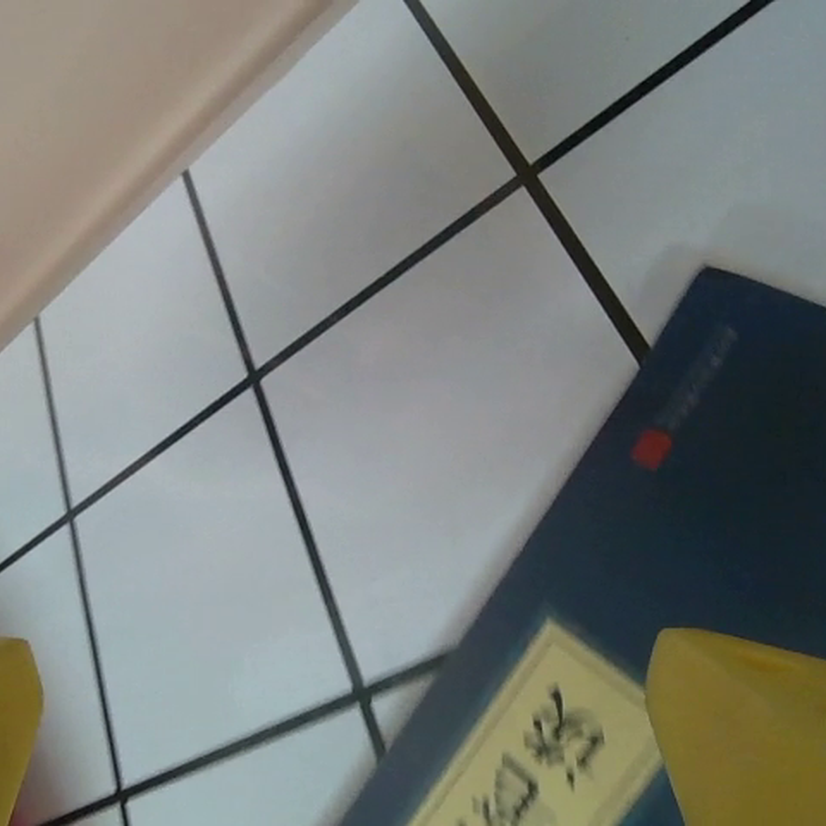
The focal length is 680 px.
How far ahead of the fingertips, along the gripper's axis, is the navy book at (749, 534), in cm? 3.5 cm from the fingertips.
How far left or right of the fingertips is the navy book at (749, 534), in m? For the navy book at (749, 534): 0.077 m to the right.
